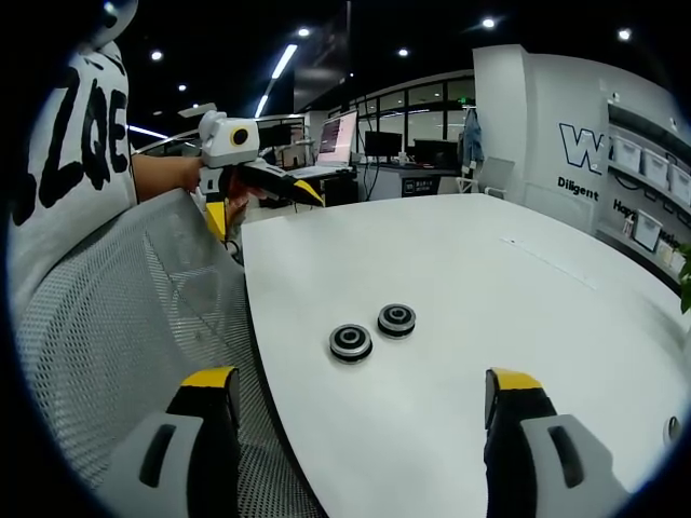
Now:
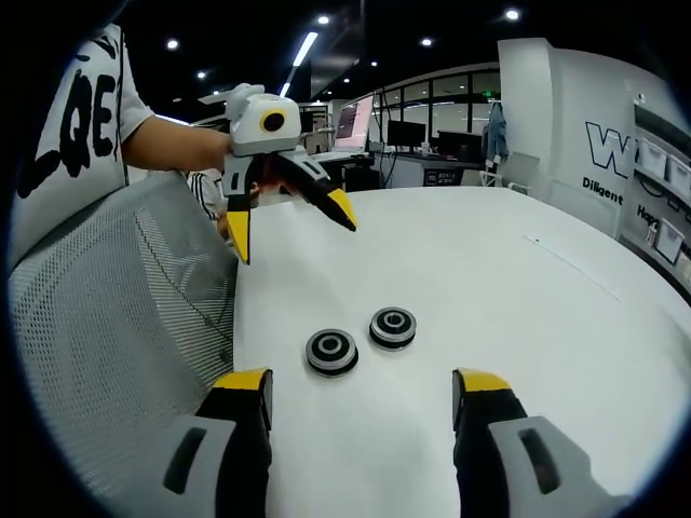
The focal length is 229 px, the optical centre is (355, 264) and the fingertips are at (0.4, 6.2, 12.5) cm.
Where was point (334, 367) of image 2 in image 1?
[354, 354]
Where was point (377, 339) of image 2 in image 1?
[384, 329]
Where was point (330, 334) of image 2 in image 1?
[349, 328]
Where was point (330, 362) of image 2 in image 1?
[351, 349]
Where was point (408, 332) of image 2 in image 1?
[410, 323]
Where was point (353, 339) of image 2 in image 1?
[367, 331]
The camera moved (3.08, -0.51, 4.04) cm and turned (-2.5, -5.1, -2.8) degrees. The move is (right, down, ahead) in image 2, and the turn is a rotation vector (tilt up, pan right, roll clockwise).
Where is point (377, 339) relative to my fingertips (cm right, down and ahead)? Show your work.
Match in image 1: (384, 329)
Lens distortion: small
Corrected for the turn = (384, 329) rotated by (2.5, 5.1, 2.8) degrees = (402, 321)
Parallax in x = 402 - 377 = 25 px
Pixels from centre = 402 - 355 = 47 px
Depth = (focal length * move right - pixels from centre * move ahead) / parallax = (229 * 3.08 - 47 * 4.04) / 25 = (705.32 - 189.88) / 25 = 515.44 / 25 = 20.6 cm
Right of the camera ~ 2.0 cm
Down from the camera ~ 7.0 cm
Offset = (right, down, depth) - fingertips = (2.0, 7.0, 20.6) - (0.4, 6.2, 12.5) = (1.6, 0.8, 8.1) cm
Between the fingers? no
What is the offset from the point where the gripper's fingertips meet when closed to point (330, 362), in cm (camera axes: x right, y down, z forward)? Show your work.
Match in image 1: (351, 349)
Lens distortion: small
Corrected for the turn = (351, 349) rotated by (2.5, 5.1, 2.8) degrees = (367, 338)
Parallax in x = 367 - 330 = 37 px
Pixels from centre = 367 - 355 = 12 px
Depth = (focal length * move right - pixels from centre * move ahead) / parallax = (229 * 3.08 - 12 * 4.04) / 37 = (705.32 - 48.48) / 37 = 656.84 / 37 = 17.8 cm
Right of the camera ~ -2.1 cm
Down from the camera ~ 8.1 cm
Offset = (right, down, depth) - fingertips = (-2.1, 8.1, 17.8) - (0.4, 6.2, 12.5) = (-2.5, 1.9, 5.3) cm
Between the fingers? no
